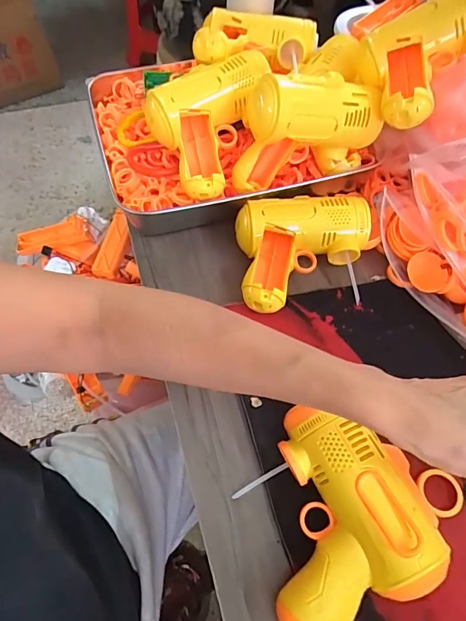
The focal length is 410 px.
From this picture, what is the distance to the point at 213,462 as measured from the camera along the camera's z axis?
334mm

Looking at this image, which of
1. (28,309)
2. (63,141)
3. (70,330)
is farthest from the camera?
(63,141)

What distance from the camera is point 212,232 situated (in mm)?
457

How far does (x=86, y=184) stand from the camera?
4.585 feet

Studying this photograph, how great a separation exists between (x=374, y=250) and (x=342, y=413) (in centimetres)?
24.4

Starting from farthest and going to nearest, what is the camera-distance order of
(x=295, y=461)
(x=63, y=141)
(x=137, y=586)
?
(x=63, y=141)
(x=137, y=586)
(x=295, y=461)

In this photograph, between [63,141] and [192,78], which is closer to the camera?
[192,78]

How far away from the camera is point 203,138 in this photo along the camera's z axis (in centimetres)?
41.6

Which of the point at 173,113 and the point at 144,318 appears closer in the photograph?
the point at 144,318

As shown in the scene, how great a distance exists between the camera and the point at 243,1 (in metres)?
0.51

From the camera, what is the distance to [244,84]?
41.6cm

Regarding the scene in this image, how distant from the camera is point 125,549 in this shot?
0.40 m

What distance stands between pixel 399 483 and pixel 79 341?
9.32 inches

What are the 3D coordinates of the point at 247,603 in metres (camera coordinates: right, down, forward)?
(0.010, 0.211, 0.296)

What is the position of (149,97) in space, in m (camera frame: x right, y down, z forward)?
(-0.081, -0.207, 0.399)

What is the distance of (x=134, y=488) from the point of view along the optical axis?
0.43 metres

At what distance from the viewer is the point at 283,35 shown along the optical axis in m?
0.46

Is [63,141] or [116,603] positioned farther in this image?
[63,141]

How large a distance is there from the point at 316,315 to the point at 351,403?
169 millimetres

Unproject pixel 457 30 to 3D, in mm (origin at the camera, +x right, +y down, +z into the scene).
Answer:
(208, -259, 380)

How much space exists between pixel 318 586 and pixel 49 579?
16.5 cm

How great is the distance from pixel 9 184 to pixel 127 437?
4.093 feet

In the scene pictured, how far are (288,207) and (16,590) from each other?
354mm
